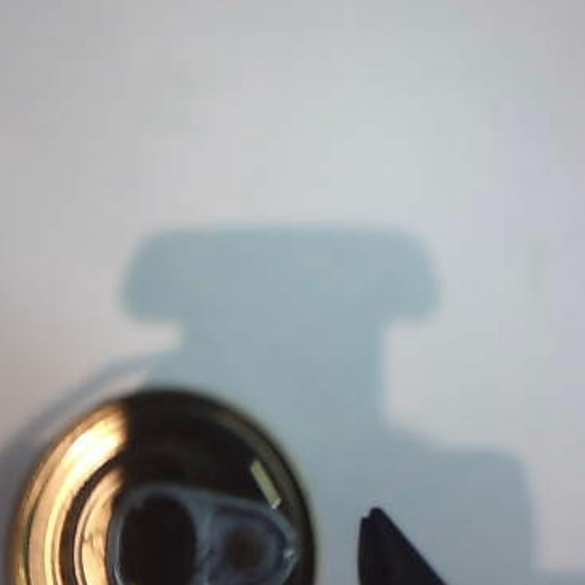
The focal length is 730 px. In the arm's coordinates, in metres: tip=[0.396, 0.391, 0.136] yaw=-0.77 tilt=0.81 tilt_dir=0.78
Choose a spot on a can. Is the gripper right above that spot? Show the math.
Can: pixel (163, 523)
Spot straight below the gripper: (177, 502)
Error right in the image ≈ -0.002 m
Error up in the image ≈ -0.004 m
Image right, in the arm's axes = (cos(yaw), sin(yaw)) = (cos(-0.77), sin(-0.77)) = (0.718, -0.696)
Image up, in the arm's axes = (-sin(yaw), cos(yaw)) = (0.696, 0.718)
Move = error right × image right + error up × image up = -0.002 × (0.718, -0.696) + (-0.004) × (0.696, 0.718) = (-0.004, -0.001) m
Target = tip + move = (0.396, 0.391) + (-0.004, -0.001) = (0.392, 0.390) m
Length of the move = √((-0.004)² + (-0.001)²) = 0.004 m
Lined up (within 0.02 m)? 0.004 < 0.02, so yes
